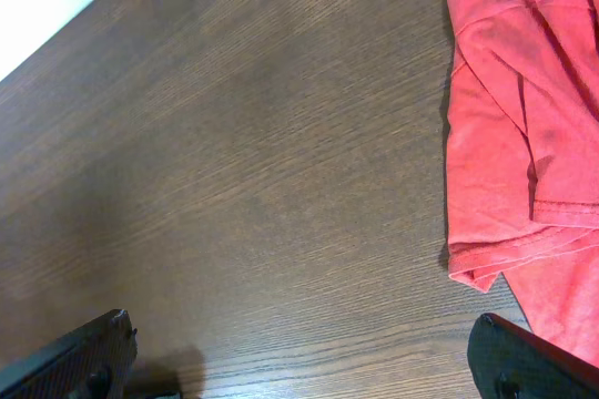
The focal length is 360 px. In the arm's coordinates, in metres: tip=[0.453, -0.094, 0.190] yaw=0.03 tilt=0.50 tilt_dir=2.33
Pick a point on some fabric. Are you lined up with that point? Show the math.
Fabric: at (552, 160)
Where the gripper would land: (391, 229)
Gap right in the picture ≈ 0.103 m
Gap up in the picture ≈ 0.052 m
Picture right, in the arm's axes = (cos(yaw), sin(yaw)) = (cos(0.03), sin(0.03)) = (1.000, 0.030)
Picture up, in the arm's axes = (-sin(yaw), cos(yaw)) = (-0.030, 1.000)
Move = gap right · picture right + gap up · picture up = 0.103 · (1.000, 0.030) + 0.052 · (-0.030, 1.000) = (0.101, 0.055) m
Goal = tip + move = (0.453, -0.094) + (0.101, 0.055) = (0.554, -0.039) m
Length of the move = √(0.101² + 0.055²) = 0.115 m
Lined up (within 0.02 m)? 0.115 ≥ 0.02, so no
